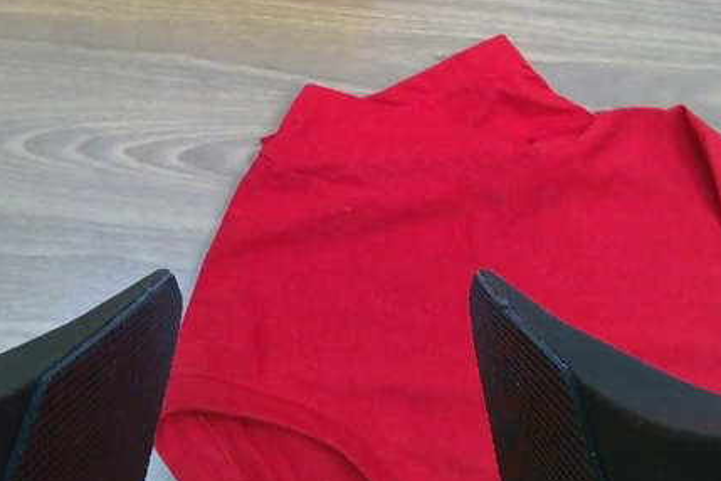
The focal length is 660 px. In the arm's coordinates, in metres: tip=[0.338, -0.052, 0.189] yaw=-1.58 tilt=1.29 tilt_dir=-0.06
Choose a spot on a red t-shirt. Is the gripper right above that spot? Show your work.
Red t-shirt: pixel (323, 429)
Where the gripper would land: (279, 389)
Offset right in the image ≈ 0.021 m
Offset up in the image ≈ -0.018 m
Image right, in the arm's axes = (cos(yaw), sin(yaw)) = (cos(-1.58), sin(-1.58)) = (-0.009, -1.000)
Image up, in the arm's axes = (-sin(yaw), cos(yaw)) = (1.000, -0.009)
Move = offset right × image right + offset up × image up = 0.021 × (-0.009, -1.000) + (-0.018) × (1.000, -0.009) = (-0.018, -0.021) m
New position = tip + move = (0.338, -0.052) + (-0.018, -0.021) = (0.320, -0.073) m
Length of the move = √((-0.018)² + (-0.021)²) = 0.028 m
Lined up (within 0.02 m)? 0.028 ≥ 0.02, so no
